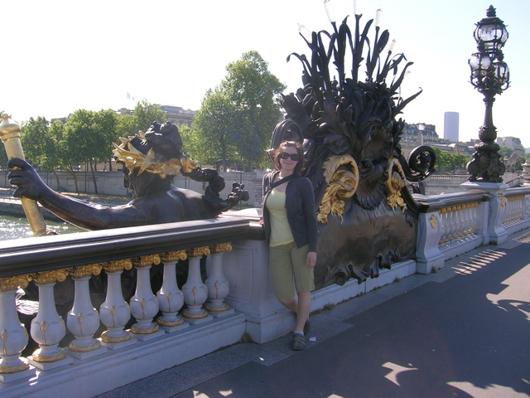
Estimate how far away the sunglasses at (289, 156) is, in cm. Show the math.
Opposite edges: (278, 154), (299, 158)
Actual span ≈ 16.6 cm
Span in the image = √((299 − 278)² + (158 − 154)²) = 21 px
Focal length ≈ 540 px
Distance from the camera = focal length × actual span / span in the image = 540 × 16.6 / 21 = 426.9 cm
